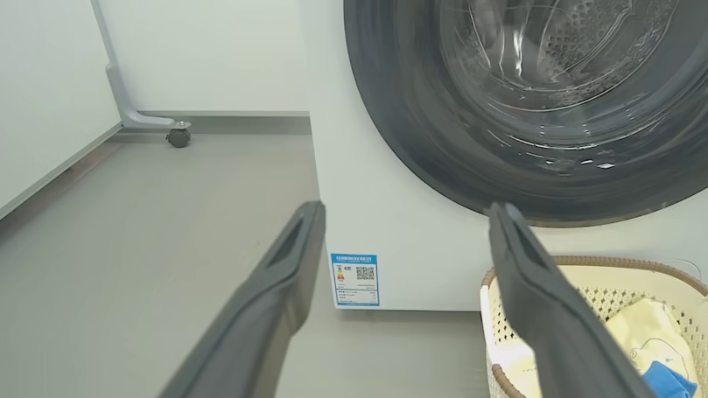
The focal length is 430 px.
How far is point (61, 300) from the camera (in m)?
0.705
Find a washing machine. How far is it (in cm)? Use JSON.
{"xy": [583, 5], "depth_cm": 47.9}
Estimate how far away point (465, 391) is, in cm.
56.3
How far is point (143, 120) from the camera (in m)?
1.196
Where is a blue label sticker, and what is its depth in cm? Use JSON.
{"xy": [354, 265], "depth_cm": 60.5}
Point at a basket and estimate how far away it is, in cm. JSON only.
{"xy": [613, 281], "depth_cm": 58.7}
